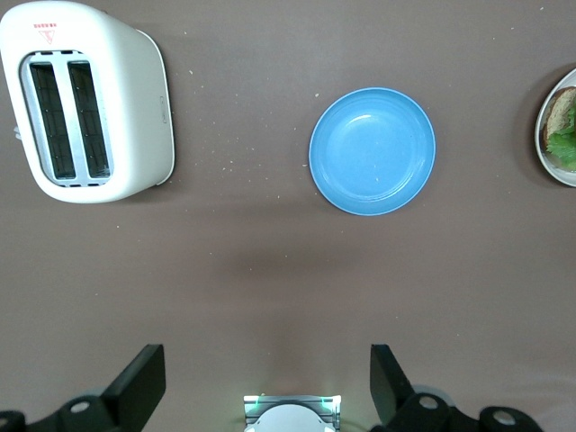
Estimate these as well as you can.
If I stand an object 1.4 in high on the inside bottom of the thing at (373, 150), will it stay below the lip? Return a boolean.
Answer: false
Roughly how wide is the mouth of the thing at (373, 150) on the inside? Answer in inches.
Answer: 7.4
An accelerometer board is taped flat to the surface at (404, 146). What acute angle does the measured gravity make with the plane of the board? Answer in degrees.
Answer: 85
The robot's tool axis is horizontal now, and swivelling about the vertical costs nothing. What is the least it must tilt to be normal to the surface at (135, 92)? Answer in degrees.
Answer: 2
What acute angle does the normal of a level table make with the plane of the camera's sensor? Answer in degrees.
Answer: 75
